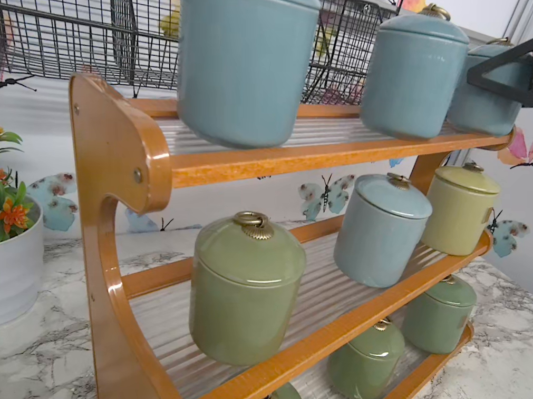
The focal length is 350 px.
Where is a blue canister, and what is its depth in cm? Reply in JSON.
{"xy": [251, 6], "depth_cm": 16.8}
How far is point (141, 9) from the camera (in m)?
0.457
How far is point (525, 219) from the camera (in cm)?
82.3
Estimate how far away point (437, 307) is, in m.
0.458
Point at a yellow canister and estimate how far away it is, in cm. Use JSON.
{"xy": [462, 190], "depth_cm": 41.5}
